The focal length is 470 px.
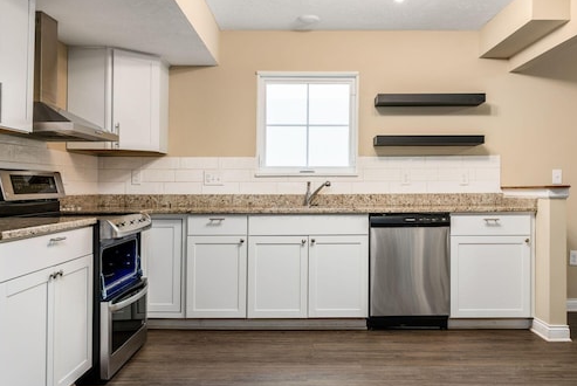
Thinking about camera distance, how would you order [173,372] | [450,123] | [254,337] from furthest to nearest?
1. [450,123]
2. [254,337]
3. [173,372]

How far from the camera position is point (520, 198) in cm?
370

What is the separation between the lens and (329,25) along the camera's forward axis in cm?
399

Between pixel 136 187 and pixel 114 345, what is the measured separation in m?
1.77

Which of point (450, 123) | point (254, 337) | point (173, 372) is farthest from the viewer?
point (450, 123)

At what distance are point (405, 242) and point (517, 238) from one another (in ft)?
2.79

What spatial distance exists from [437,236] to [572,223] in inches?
60.1

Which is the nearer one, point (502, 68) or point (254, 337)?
point (254, 337)

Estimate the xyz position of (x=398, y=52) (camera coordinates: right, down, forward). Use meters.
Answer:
(0.96, -1.22, 4.08)

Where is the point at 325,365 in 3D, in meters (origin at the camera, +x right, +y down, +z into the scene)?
(0.22, 1.01, 2.72)

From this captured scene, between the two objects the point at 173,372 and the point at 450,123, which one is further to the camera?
the point at 450,123

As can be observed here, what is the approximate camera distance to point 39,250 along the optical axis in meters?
1.98

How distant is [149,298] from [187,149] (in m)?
1.31

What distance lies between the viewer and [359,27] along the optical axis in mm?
4023

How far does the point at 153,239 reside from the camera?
11.5 feet

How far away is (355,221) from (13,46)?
7.66 feet

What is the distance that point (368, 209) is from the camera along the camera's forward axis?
137 inches

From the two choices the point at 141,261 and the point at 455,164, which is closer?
the point at 141,261

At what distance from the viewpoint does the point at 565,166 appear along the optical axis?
4.03 metres

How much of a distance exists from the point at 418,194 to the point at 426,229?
64 centimetres

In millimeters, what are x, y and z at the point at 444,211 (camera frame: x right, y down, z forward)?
(1159, 135, 3454)

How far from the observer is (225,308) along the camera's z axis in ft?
11.4

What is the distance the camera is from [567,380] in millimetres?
2447
